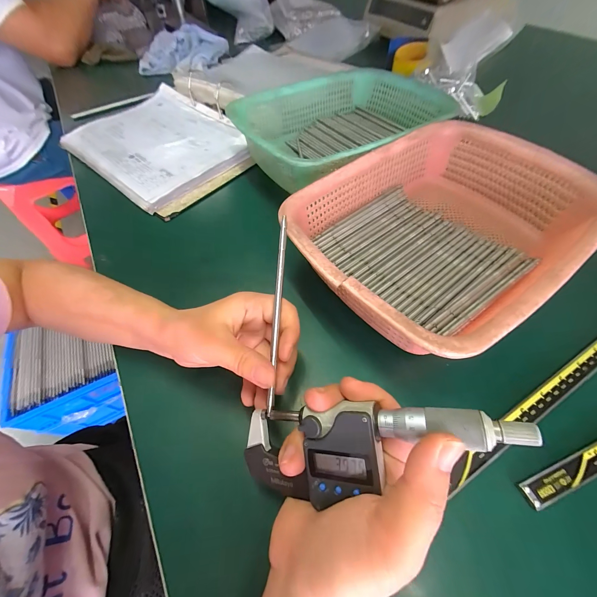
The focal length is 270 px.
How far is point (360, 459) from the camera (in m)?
0.133
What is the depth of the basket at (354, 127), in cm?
39.7
